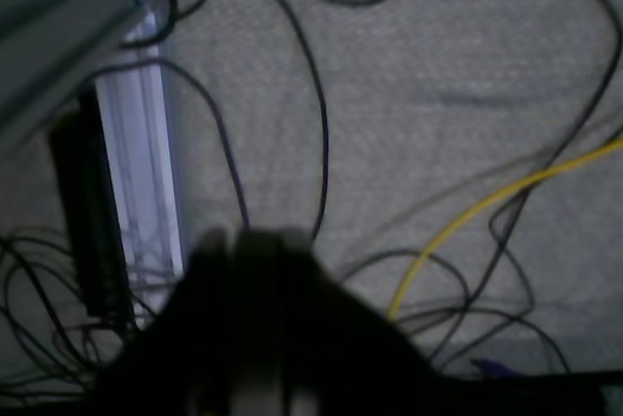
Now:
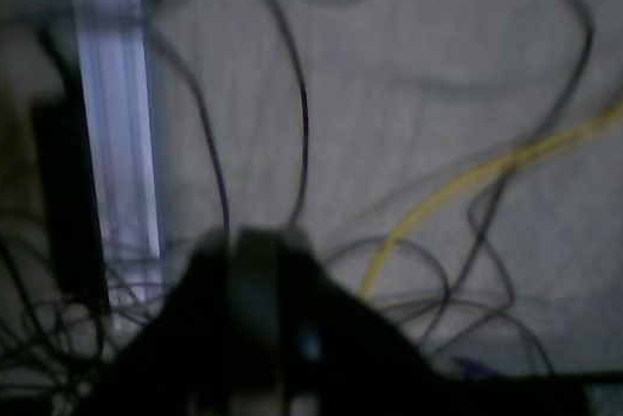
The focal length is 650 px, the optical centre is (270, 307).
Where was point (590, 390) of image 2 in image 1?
[607, 390]
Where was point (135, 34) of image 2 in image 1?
[152, 65]
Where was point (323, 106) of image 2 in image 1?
[344, 123]
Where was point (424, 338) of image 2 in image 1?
[444, 343]
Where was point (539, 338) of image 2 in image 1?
[557, 340]
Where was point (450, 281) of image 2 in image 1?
[470, 289]
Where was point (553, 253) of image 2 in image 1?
[575, 258]
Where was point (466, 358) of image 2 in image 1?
[484, 360]
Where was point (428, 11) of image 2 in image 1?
[452, 26]
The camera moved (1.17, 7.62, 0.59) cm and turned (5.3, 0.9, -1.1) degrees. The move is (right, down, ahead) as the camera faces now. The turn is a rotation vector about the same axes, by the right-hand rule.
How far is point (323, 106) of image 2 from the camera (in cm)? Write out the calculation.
Match in image 1: (344, 123)
Lens distortion: small
Without the rotation = (344, 123) rotated by (-5.3, -0.9, 1.1) degrees = (335, 188)
Shift in y = 188 − 106 = 82 px
Pixels from centre = 188 − 307 = -119 px
Depth = (focal length × move down − pixels from centre × move ahead) ÷ shift = (650 × 7.62 − (-119) × 0.59) ÷ 82 = (4953 − (-70.21)) ÷ 82 = 5023.21 ÷ 82 = 61.3 cm
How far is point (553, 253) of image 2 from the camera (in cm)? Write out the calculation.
Match in image 1: (575, 258)
Lens distortion: small
Without the rotation = (575, 258) rotated by (-5.3, -0.9, 1.1) degrees = (562, 324)
Shift in y = 324 − 253 = 71 px
Pixels from centre = 324 − 307 = 17 px
Depth = (focal length × move down − pixels from centre × move ahead) ÷ shift = (650 × 7.62 − 17 × 0.59) ÷ 71 = (4953 − 10.03) ÷ 71 = 4942.97 ÷ 71 = 69.6 cm
